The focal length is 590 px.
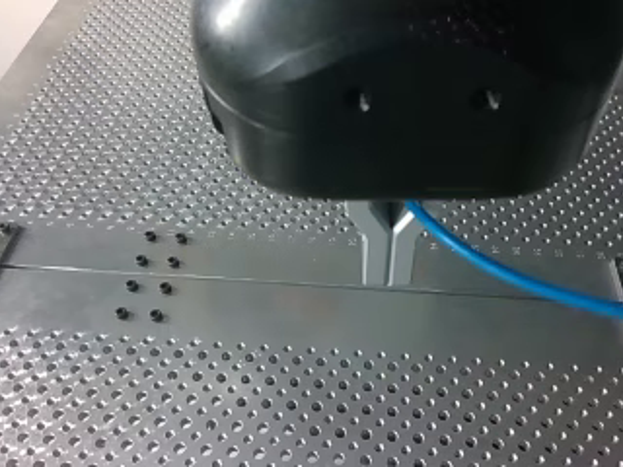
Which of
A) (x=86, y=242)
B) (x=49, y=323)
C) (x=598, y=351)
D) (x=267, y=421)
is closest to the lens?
(x=267, y=421)

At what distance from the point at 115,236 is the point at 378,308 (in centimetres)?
26.7

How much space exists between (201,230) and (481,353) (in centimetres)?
29.1

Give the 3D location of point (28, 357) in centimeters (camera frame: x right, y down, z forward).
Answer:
(-23.5, 10.3, 50.3)

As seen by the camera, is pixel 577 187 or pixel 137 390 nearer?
pixel 137 390

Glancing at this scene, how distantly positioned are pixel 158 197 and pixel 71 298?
0.139m

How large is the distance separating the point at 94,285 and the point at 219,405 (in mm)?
172

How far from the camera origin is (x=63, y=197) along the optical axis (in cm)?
62.7

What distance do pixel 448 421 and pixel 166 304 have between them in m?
0.263

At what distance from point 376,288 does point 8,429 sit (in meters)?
0.316

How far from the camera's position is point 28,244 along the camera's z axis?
1.921ft

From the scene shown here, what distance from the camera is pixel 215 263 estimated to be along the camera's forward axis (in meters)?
0.564

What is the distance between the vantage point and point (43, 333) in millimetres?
518

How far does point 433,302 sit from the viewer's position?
1.731ft

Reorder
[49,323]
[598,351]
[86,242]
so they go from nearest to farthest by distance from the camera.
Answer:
[598,351] < [49,323] < [86,242]

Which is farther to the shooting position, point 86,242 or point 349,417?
point 86,242

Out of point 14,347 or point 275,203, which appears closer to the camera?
point 14,347

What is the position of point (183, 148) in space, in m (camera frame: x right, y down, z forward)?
(-0.142, -0.095, 0.674)

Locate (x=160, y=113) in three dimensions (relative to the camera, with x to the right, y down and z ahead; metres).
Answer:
(-0.178, -0.141, 0.716)

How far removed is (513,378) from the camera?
0.479m

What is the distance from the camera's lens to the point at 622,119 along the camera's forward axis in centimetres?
69.1

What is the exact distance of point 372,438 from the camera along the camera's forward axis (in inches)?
17.57

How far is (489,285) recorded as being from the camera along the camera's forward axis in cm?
53.7
